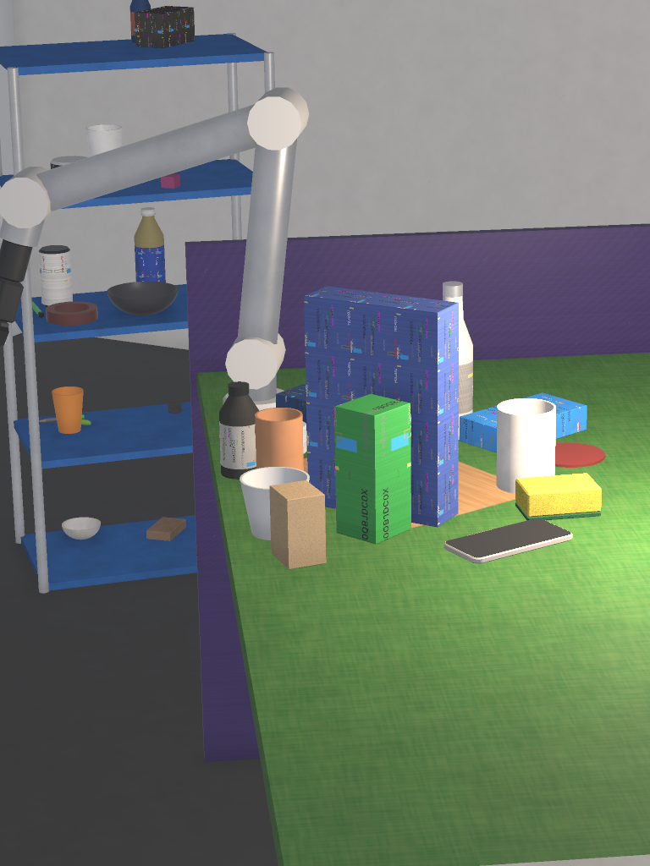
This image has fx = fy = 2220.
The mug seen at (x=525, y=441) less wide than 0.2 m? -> Yep.
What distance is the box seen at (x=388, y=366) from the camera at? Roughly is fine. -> 2.9 m.
